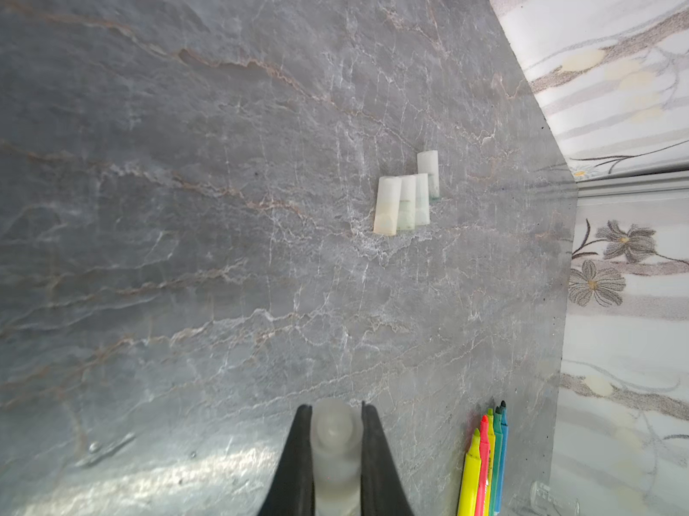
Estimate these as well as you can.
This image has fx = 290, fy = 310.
The actual distance between point 612,268 and point 290,233 is close to 799 mm.
Point 229,191 and point 84,74 are 59 mm apart.
The direct distance between point 595,32 and point 651,74 works out to 129 mm.
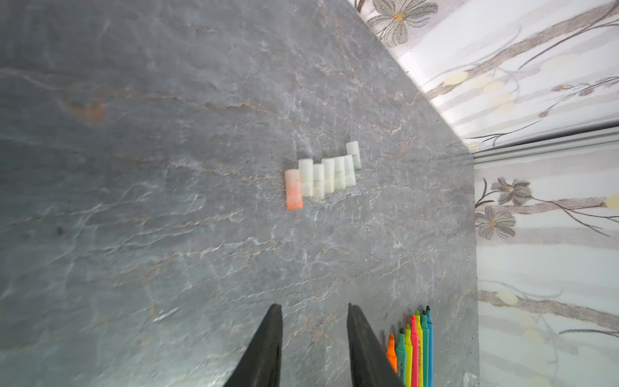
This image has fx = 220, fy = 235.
The actual distance between point 338,356 and point 425,24 is close to 492 mm.
Point 162,332 and point 572,348 are 869 mm apart.
The direct distance between point 238,351 and point 373,201 works out to 228 mm.
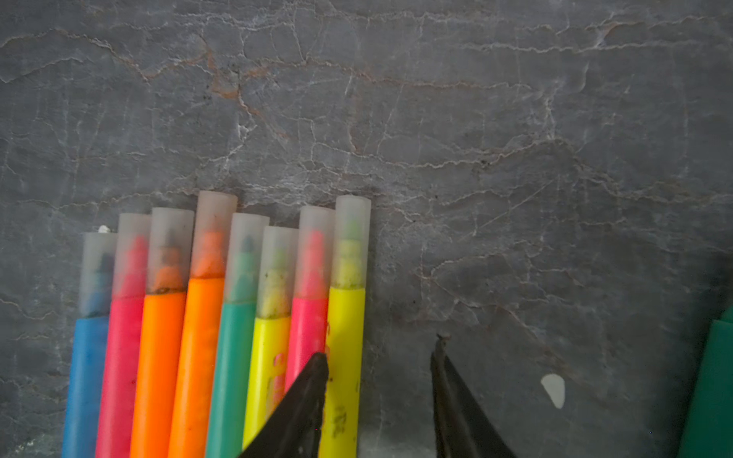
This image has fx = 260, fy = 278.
The actual distance between point 467,396 and point 225,68 is close to 168 mm.
Point 536,233 and point 156,364 are 166 mm apart.
The direct distance between point 499,425 and point 461,244 works out to 69 mm.
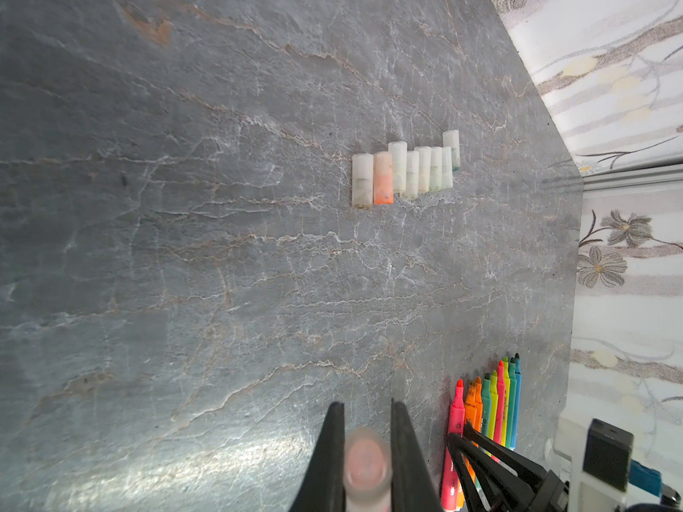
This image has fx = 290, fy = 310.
The actual distance between point 507,70 and point 396,176 is close to 290 mm.
Point 659,202 and point 220,376 are 936 mm apart.
The direct distance between point 246,135 and point 585,66 works out to 568 mm.
